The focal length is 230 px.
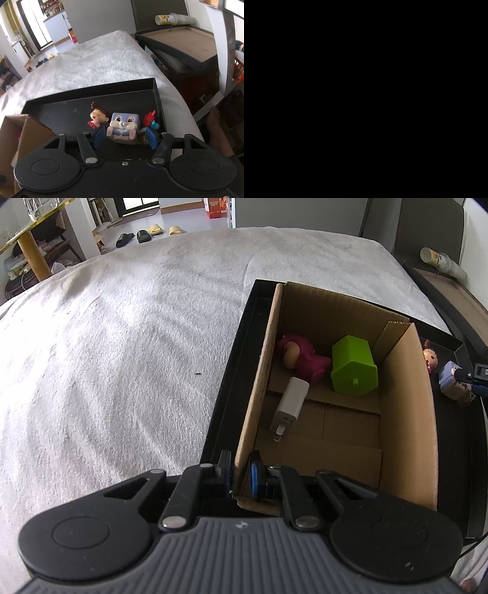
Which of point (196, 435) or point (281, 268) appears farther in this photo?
point (281, 268)

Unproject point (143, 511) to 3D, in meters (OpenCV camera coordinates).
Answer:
(-0.031, 0.036, 0.064)

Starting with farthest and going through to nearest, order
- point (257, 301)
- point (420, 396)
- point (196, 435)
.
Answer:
1. point (257, 301)
2. point (196, 435)
3. point (420, 396)

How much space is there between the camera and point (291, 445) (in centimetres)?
20.4

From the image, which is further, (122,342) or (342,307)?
(122,342)

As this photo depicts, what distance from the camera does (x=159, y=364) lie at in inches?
10.14

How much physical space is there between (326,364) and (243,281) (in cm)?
20.6

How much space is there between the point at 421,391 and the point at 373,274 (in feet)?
1.15

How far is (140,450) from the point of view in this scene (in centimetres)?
21.2

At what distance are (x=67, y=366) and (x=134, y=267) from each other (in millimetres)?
246

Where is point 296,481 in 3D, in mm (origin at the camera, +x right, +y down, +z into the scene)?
(25, 32, 87)

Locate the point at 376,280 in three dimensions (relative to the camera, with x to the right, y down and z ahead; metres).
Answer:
(0.282, -0.248, 0.346)

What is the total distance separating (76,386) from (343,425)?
33.8cm

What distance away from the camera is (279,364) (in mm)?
240

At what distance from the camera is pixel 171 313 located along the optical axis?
29.8cm

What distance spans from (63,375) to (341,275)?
1.652 feet

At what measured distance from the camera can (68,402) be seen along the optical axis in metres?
0.25

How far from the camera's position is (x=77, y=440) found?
0.22 meters

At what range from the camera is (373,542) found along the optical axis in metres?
0.04

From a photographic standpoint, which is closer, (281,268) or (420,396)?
(420,396)

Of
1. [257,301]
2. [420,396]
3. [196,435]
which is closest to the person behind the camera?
[420,396]

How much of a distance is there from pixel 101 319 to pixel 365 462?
41.5 cm

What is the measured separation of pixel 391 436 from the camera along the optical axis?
181mm
